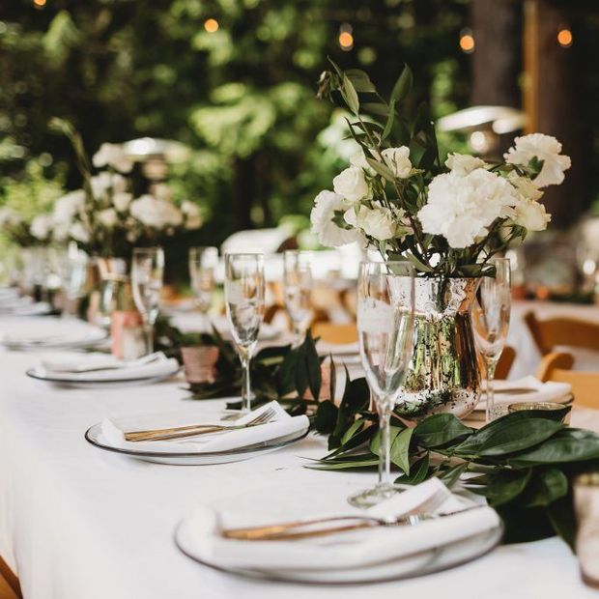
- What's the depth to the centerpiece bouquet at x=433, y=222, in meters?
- 1.403 m
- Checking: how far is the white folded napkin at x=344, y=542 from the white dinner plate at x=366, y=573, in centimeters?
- 5.4 cm
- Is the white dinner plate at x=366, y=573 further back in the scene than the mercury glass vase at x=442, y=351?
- No
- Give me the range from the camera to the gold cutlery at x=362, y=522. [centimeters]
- 108.1 cm
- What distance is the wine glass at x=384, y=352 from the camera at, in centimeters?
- 121.5 cm
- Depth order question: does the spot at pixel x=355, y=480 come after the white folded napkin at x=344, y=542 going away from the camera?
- Yes
